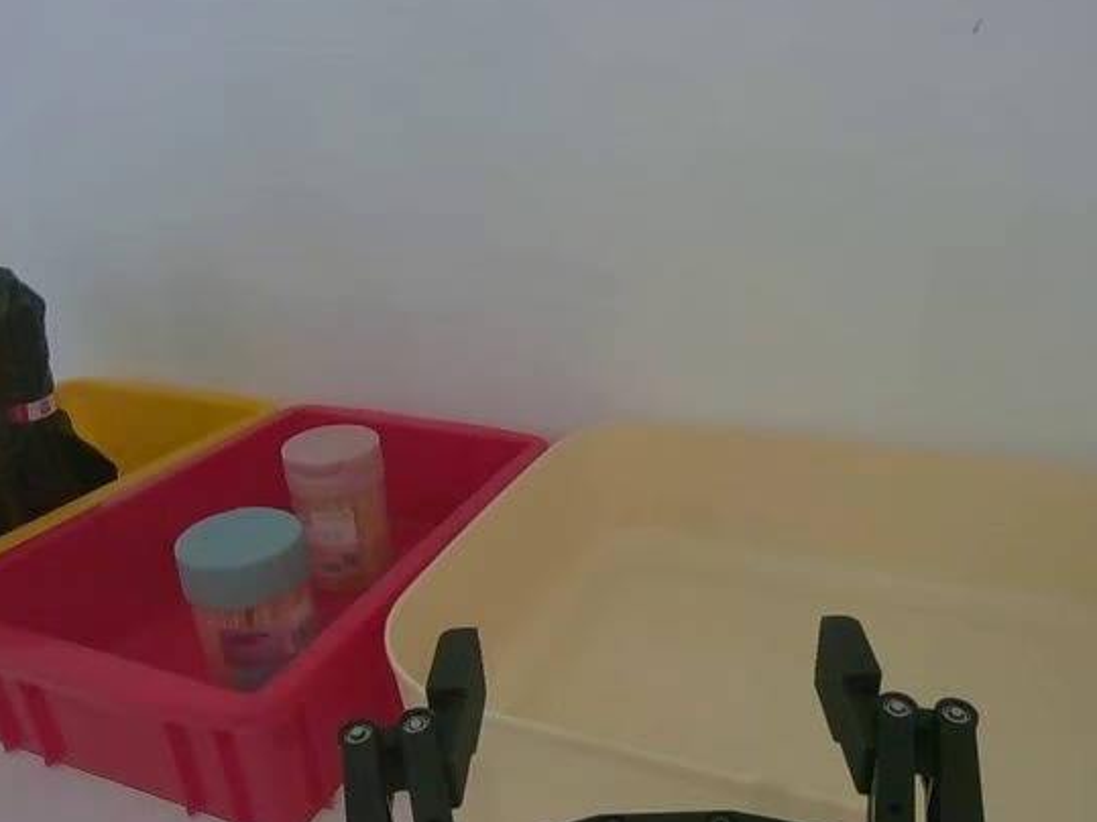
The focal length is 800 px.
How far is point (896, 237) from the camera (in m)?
0.387
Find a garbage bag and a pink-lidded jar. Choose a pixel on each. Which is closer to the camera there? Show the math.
Garbage bag: at (29, 462), depth ≈ 44.6 cm
Pink-lidded jar: at (332, 462), depth ≈ 39.8 cm
Depths: 39.8 < 44.6
Closer: pink-lidded jar
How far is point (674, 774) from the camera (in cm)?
21.1
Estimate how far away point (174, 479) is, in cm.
41.1
